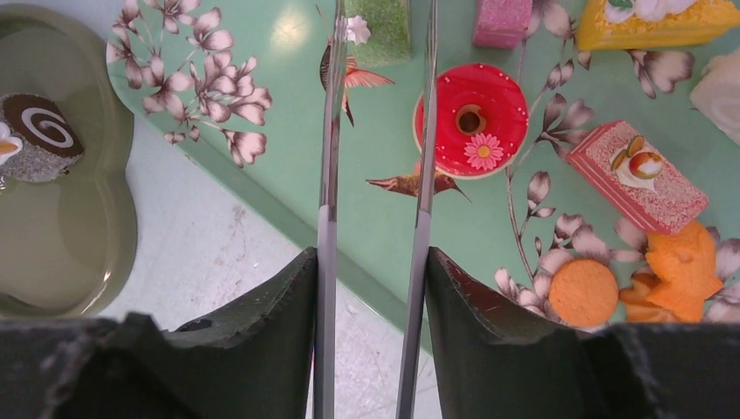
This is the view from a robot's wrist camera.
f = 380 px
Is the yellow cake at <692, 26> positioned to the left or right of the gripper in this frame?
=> Right for the yellow cake at <692, 26>.
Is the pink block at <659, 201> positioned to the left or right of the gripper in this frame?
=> Right for the pink block at <659, 201>.
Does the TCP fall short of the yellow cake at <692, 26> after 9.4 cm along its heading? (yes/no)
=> yes
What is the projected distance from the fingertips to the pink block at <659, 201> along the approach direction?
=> 5.0 cm forward.
